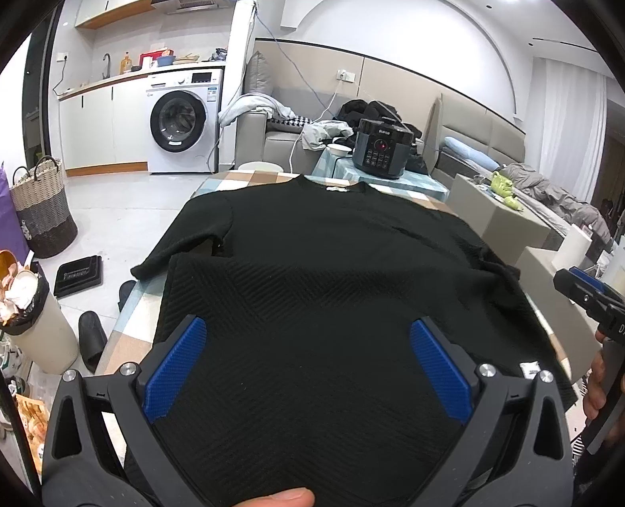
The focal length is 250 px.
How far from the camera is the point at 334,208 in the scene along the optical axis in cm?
60.2

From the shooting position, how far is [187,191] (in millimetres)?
1738

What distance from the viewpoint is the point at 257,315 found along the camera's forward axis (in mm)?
297

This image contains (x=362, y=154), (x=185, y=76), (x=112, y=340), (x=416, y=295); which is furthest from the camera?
(x=185, y=76)

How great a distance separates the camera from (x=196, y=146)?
182.2 centimetres

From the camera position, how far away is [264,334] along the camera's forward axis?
0.283m

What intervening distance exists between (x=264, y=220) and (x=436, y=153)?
111.91 inches

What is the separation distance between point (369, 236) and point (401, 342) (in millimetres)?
278

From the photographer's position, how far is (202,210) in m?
0.473

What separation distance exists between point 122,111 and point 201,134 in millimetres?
1028

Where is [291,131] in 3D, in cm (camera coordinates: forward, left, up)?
(181.0, 16.9, 98.4)

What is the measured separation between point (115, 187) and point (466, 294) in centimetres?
251.9

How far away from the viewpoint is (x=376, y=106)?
2.175 meters

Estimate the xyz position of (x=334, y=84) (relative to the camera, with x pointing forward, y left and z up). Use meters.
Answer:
(2.255, -0.254, 1.870)

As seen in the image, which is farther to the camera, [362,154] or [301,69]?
[301,69]

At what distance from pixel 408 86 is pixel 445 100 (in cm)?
52.5

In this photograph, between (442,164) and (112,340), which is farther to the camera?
(442,164)

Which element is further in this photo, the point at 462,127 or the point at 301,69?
the point at 462,127

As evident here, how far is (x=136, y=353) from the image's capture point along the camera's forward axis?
23.7 cm

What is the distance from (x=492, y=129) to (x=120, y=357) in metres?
4.132

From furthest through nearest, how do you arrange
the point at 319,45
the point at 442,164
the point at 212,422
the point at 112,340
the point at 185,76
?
the point at 442,164 > the point at 319,45 > the point at 185,76 > the point at 112,340 > the point at 212,422

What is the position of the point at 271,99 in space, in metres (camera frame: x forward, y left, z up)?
(1.777, 0.345, 1.311)

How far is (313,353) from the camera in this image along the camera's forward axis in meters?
0.272
